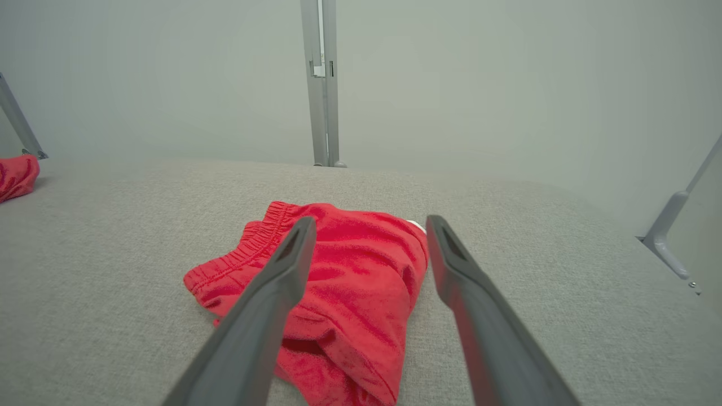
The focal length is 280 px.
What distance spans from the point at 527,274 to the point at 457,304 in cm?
23.8

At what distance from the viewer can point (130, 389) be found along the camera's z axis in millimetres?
174

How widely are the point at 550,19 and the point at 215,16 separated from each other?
71.9 cm

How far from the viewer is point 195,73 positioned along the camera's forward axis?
26.20 inches

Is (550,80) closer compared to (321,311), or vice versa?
(321,311)

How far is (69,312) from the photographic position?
214mm

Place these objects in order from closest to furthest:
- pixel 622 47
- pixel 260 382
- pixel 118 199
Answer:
pixel 260 382 < pixel 118 199 < pixel 622 47

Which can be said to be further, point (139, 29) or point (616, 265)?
point (139, 29)

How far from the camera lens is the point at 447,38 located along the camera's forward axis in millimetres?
590

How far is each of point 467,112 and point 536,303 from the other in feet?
1.74

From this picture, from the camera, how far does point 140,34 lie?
0.63 meters

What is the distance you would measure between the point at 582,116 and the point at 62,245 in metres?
0.96

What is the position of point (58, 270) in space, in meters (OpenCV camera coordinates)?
(-0.286, 0.066, 0.248)

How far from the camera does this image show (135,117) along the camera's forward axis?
2.400ft

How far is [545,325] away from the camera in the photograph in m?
0.22

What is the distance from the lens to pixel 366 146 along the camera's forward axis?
0.73 meters

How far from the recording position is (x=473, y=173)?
74.1 cm

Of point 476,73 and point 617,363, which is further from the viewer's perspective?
point 476,73

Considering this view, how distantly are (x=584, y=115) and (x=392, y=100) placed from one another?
1.512 ft

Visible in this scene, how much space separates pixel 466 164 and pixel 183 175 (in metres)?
0.63

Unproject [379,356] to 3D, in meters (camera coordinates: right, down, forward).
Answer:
(0.011, 0.089, 0.158)

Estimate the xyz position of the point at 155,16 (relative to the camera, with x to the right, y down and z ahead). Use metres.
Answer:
(-0.467, -0.423, 0.610)

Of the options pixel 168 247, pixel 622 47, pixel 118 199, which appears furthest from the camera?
pixel 622 47
